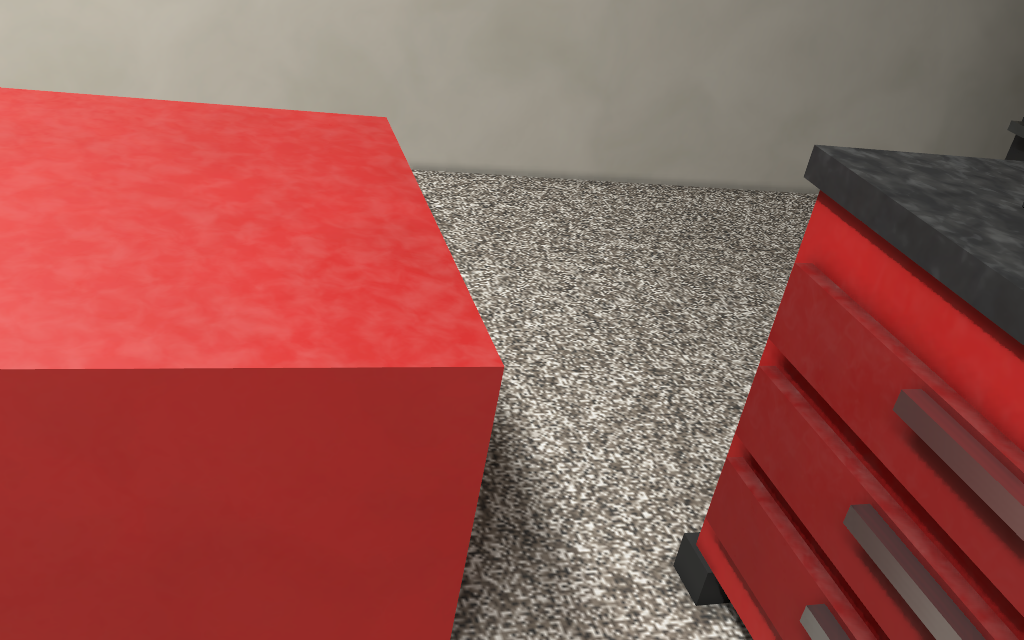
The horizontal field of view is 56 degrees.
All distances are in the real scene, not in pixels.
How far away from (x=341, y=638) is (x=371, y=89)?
208.6 cm

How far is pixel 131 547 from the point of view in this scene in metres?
1.252

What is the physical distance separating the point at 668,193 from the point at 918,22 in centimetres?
110.5

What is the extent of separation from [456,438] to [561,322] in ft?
4.172

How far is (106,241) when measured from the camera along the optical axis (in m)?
1.371

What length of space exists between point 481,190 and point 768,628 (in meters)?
2.015

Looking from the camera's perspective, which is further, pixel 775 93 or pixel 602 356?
pixel 775 93

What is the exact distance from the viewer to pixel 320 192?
1.645 metres

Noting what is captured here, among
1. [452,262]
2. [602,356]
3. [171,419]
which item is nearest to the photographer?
[171,419]

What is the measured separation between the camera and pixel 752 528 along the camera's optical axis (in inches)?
59.88

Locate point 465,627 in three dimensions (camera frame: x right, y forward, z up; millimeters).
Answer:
(-76, 1592, -503)

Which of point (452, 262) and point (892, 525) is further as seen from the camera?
point (452, 262)

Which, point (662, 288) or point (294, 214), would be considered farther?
point (662, 288)

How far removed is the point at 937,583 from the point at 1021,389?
0.828 ft

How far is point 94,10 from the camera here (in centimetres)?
279.2

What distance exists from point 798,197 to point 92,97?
268.6 cm

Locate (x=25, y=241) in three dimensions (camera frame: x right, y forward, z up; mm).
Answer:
(-666, 1332, 107)

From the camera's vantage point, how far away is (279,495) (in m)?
1.274

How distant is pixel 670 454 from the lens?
2.116 metres

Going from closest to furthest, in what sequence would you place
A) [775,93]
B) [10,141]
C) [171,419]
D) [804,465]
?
[171,419], [804,465], [10,141], [775,93]

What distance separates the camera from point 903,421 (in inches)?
47.37

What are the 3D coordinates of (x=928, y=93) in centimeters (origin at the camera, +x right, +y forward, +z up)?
(159.1, 371.7, 86.5)

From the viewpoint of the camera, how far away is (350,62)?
120.66 inches
